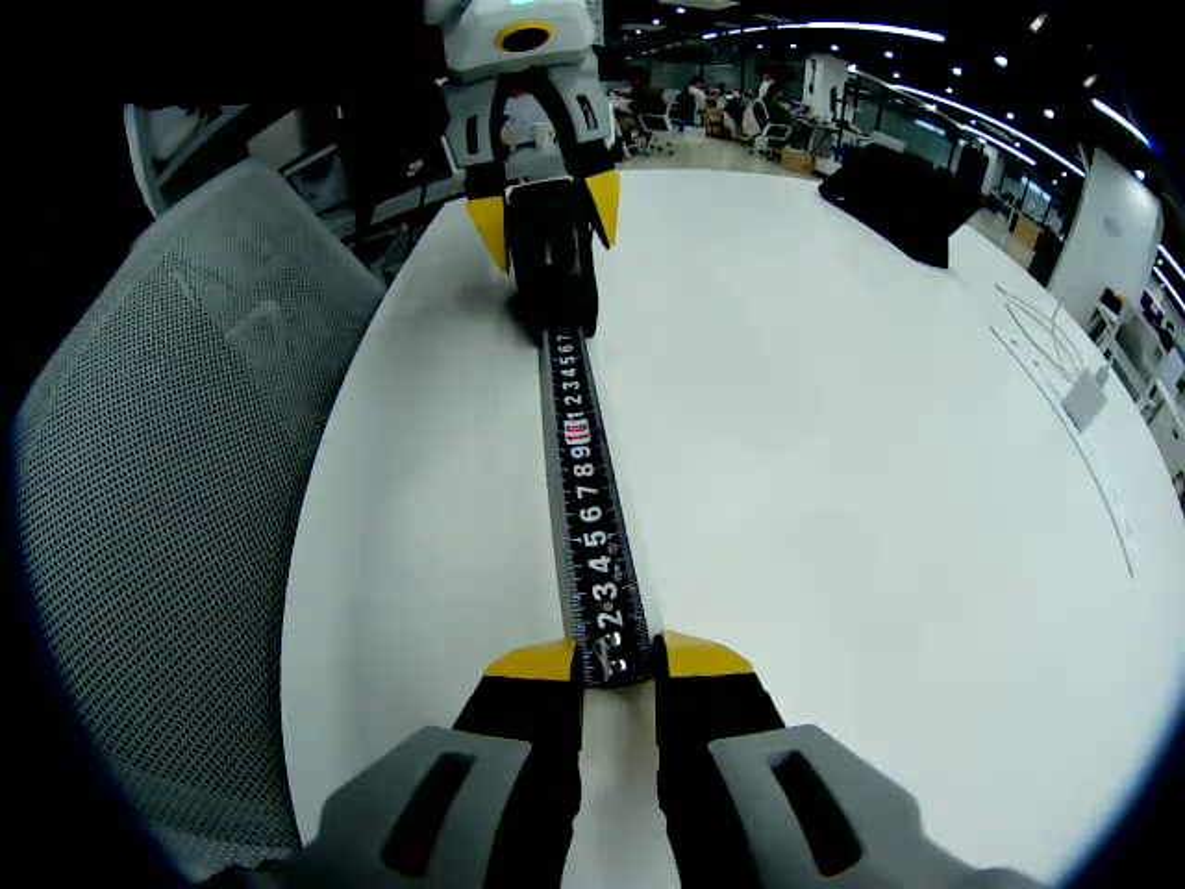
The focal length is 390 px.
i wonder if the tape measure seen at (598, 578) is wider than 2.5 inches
no
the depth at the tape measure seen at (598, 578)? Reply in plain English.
The range from the camera to the tape measure seen at (598, 578) is 5.2 inches.
